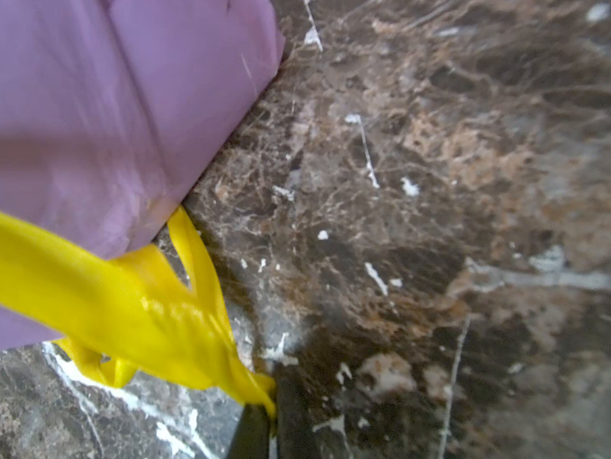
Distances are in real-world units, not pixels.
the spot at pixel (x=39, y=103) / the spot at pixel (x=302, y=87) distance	7 centimetres
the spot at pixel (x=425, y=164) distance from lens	9 centimetres
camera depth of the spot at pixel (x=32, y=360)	14 centimetres
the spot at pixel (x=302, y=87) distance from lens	10 centimetres
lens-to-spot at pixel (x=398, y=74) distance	9 centimetres
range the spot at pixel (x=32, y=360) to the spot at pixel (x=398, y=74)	21 centimetres
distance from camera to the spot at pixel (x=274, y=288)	10 centimetres
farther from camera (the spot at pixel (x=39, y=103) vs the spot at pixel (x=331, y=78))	the spot at pixel (x=331, y=78)
